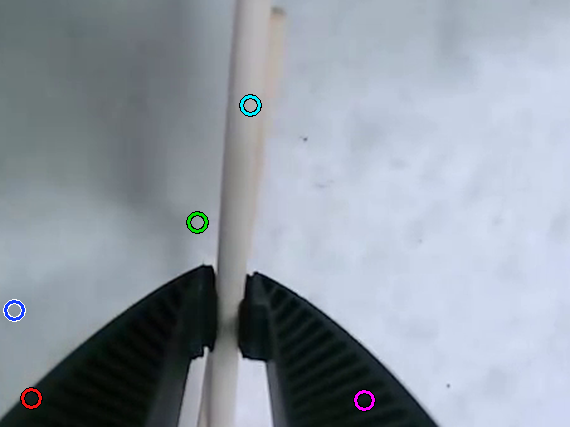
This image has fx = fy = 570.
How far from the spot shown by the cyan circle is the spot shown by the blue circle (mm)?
About 84 mm apart.
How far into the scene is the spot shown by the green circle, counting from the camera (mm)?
The spot shown by the green circle sits about 144 mm away.
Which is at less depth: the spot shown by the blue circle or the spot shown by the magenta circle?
That's the spot shown by the magenta circle.
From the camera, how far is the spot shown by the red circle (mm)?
87 mm from the camera.
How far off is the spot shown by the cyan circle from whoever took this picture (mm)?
Roughly 122 mm from the viewpoint.
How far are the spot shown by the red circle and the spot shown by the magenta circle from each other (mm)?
About 52 mm.
